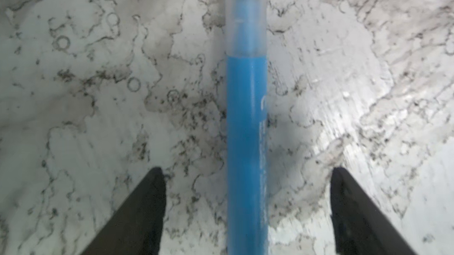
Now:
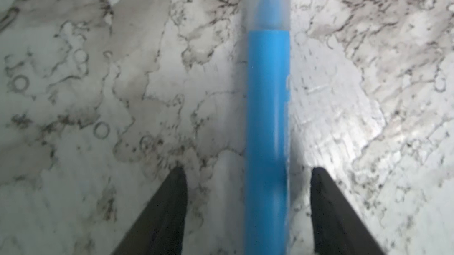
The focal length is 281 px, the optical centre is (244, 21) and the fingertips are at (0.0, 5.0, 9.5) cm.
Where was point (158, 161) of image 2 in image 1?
[183, 112]
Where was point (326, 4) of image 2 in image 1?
out of view
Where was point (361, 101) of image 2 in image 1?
[371, 62]
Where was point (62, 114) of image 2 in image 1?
[99, 70]
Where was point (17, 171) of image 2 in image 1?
[65, 117]
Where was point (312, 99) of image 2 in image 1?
[323, 60]
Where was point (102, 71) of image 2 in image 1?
[132, 33]
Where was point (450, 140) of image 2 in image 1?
out of view
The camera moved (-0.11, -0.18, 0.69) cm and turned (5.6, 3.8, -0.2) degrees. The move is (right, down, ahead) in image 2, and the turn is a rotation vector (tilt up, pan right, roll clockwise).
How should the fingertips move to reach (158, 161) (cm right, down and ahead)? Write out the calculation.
Match in image 1: (183, 112)
Lens distortion: small, but non-square pixels can throw off triangulation
Estimated depth ≈ 9.7 cm
Right of the camera ≈ -3.0 cm
Down from the camera ≈ 4.5 cm
Offset = (right, down, depth) − fingertips = (-3.0, 4.5, 9.7) − (0.0, 5.0, 9.5) = (-3.0, -0.5, 0.2) cm
Would closing now pinch that exact spot? maybe
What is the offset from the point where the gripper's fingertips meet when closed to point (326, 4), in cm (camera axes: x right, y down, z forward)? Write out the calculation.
Match in image 1: out of view, so can't triangulate
Estimated depth ≈ 10.7 cm
Right of the camera = (x − centre x) × depth ÷ focal length = (326 − 244) × 10.7 ÷ 281 = 3.1 cm
Down from the camera = (y − centre y) × depth ÷ focal length = (4 − 21) × 10.7 ÷ 281 = -0.6 cm
Offset = (right, down, depth) − fingertips = (3.1, -0.6, 10.7) − (0.0, 5.0, 9.5) = (3.1, -5.6, 1.2) cm
Would closing now pinch that exact spot? no
